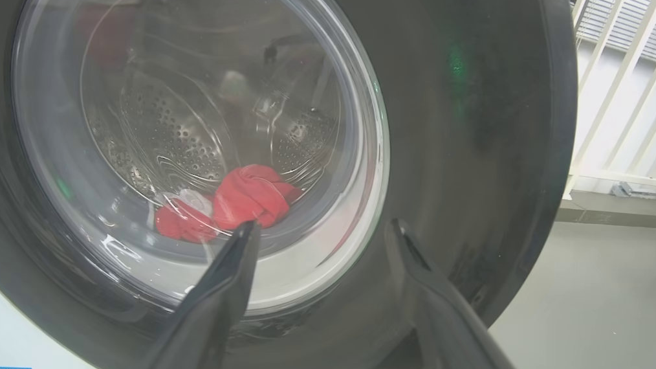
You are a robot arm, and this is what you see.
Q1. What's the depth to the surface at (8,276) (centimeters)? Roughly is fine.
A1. 28

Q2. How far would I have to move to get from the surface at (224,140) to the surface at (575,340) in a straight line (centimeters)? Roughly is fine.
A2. 96

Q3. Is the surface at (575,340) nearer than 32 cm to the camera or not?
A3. no

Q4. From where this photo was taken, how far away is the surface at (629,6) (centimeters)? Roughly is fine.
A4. 112

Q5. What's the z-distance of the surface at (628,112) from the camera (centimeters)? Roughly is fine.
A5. 132

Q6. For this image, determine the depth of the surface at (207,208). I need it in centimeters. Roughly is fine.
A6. 41

